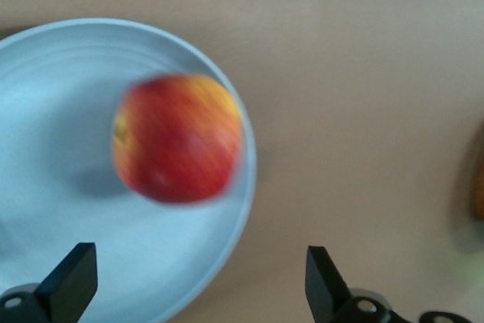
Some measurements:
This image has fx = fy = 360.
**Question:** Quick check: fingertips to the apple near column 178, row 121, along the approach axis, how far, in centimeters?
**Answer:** 1.3 cm

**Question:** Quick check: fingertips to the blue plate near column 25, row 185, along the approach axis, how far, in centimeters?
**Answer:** 3.7 cm

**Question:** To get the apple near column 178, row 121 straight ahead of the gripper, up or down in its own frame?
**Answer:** up

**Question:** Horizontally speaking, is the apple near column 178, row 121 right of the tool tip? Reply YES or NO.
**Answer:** NO

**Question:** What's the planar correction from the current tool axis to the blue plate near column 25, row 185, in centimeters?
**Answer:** left: 10.2 cm, then up: 2.9 cm

